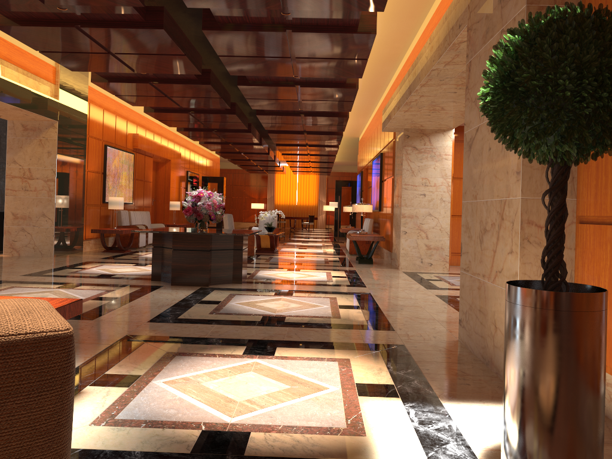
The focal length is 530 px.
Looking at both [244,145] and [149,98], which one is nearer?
[149,98]

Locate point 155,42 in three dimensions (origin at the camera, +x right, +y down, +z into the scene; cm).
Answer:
(-202, -223, 711)

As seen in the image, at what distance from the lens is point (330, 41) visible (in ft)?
22.5

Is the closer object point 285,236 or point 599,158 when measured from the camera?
point 599,158

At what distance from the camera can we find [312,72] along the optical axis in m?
8.42

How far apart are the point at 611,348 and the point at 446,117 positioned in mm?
6614

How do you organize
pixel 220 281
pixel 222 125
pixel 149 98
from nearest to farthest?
pixel 220 281
pixel 149 98
pixel 222 125

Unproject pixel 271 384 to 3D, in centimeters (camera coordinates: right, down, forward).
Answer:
(-21, 108, 325)

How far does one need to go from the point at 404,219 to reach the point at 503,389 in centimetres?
801

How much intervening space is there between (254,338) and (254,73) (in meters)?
5.34

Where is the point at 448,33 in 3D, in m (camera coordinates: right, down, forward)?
(1.42, -1.74, 5.28)

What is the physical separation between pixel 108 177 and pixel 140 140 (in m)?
2.36

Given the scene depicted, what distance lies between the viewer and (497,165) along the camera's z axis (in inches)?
146

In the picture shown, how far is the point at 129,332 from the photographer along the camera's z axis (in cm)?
448

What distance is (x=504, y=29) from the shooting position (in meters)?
3.66

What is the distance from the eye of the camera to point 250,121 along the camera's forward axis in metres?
18.5

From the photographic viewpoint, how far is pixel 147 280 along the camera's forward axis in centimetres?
768

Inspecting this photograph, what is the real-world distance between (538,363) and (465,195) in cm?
254

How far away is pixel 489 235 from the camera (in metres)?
3.85

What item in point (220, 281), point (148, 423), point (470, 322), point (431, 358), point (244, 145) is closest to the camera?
point (148, 423)

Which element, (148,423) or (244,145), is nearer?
(148,423)

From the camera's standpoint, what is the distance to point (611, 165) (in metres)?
2.84

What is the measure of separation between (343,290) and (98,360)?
4091 millimetres
